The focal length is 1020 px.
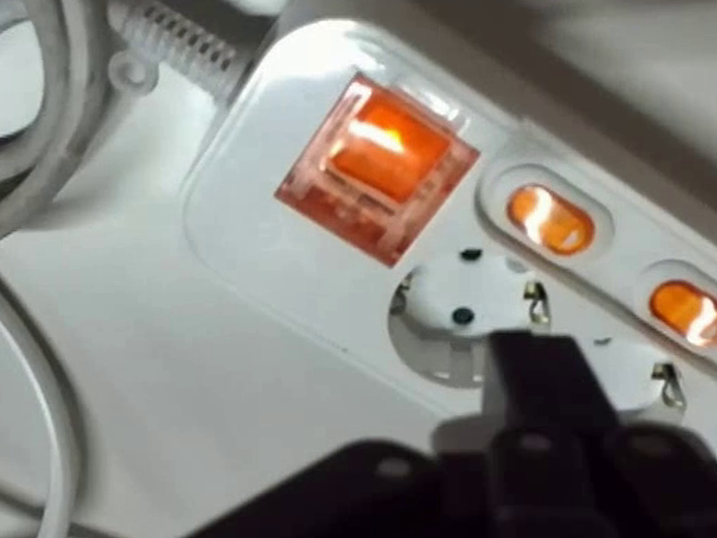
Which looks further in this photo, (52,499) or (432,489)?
(52,499)

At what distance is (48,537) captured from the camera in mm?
311

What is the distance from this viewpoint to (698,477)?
12.2cm

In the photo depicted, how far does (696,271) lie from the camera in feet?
0.784

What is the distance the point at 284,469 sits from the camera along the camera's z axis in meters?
0.322

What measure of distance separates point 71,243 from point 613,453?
198mm

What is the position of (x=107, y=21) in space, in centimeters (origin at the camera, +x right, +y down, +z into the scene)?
(-5.9, -5.8, 24.2)

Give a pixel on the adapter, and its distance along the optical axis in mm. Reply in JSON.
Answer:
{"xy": [625, 266], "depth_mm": 239}

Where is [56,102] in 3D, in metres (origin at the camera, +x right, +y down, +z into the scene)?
(-0.074, -0.041, 0.250)

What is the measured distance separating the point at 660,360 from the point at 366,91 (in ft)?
0.329

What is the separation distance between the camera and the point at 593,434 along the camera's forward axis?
134 millimetres

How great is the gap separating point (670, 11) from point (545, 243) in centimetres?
6.5

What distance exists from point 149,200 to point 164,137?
19 mm

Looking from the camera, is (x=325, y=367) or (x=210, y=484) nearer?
(x=325, y=367)

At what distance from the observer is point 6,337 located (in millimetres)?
296

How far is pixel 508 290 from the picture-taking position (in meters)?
0.256

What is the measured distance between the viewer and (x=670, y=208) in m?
0.237

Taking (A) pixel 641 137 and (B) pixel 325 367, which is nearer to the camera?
(A) pixel 641 137
